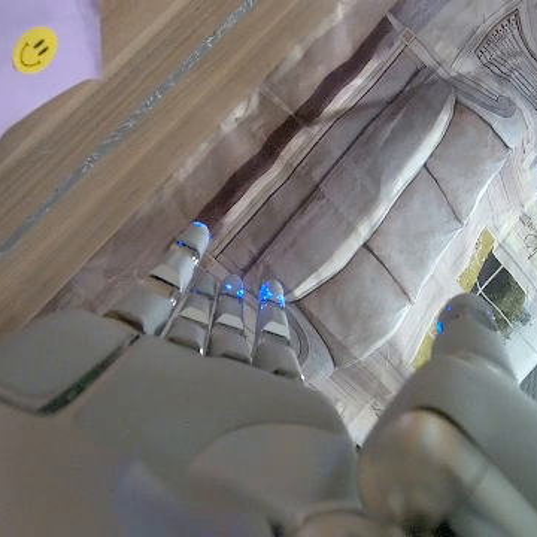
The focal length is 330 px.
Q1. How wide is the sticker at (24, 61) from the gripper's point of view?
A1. 19 mm

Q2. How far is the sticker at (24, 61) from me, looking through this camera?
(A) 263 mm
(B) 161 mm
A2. (B) 161 mm

